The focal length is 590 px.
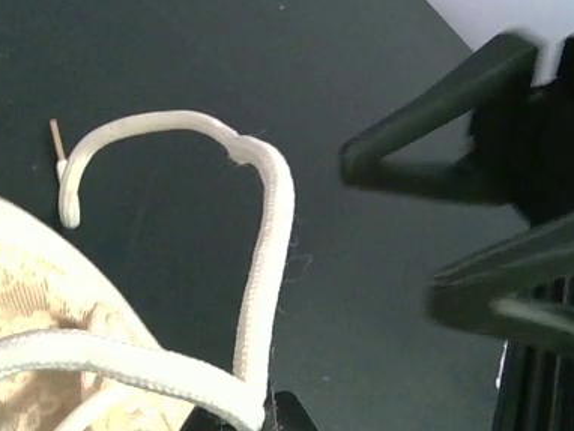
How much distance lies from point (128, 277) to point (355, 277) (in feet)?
0.43

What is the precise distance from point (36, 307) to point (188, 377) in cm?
9.6

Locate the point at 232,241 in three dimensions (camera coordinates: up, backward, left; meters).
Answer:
(-0.012, -0.273, 0.026)

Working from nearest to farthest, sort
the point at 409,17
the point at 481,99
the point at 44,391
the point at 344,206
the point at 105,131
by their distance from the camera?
the point at 44,391, the point at 481,99, the point at 105,131, the point at 344,206, the point at 409,17

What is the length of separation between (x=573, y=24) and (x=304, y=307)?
47.4 cm

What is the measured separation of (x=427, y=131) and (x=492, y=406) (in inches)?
8.01

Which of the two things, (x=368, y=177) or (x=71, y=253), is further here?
(x=368, y=177)

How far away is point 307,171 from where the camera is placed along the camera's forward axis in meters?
0.34

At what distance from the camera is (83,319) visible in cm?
16.0

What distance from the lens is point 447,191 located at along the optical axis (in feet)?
0.72

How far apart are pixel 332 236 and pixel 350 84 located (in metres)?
0.14

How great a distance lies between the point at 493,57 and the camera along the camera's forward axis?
0.671 ft

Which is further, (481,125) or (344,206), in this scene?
(344,206)

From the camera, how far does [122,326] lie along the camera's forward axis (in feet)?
0.54

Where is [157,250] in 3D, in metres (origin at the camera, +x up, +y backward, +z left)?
(-0.014, -0.243, 0.054)

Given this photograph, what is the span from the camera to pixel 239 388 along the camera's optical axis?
0.08 metres

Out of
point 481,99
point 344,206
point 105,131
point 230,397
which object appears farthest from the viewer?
point 344,206

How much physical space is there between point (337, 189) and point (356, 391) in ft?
0.39

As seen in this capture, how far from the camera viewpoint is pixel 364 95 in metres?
0.42

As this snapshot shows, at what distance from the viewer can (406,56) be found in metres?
0.49

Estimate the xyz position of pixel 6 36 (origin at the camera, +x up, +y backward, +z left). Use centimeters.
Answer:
(7.8, -24.7, 12.2)

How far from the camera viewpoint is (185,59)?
0.32 metres

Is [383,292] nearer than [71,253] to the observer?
No
